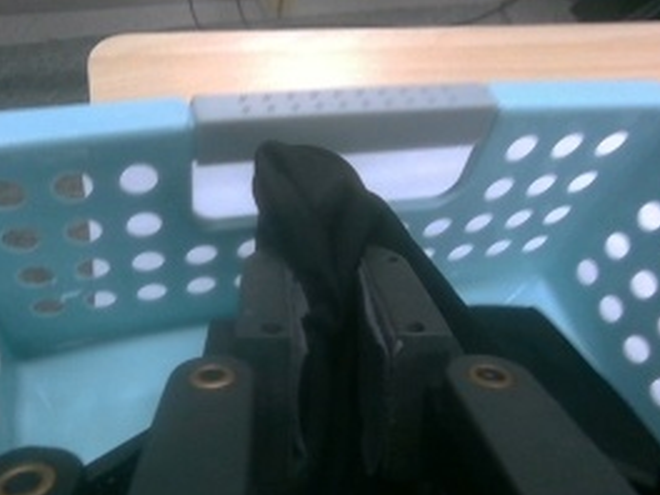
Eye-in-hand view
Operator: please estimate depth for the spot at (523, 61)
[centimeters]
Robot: 35.8 cm
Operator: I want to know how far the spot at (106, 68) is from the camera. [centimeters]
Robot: 27.7 cm
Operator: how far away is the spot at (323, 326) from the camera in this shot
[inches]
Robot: 3.5 in
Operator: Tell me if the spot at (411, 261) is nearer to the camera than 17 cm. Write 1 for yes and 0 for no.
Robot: 1
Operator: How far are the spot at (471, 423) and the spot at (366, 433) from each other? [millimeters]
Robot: 24 mm
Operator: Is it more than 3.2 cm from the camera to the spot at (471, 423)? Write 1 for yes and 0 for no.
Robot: 1
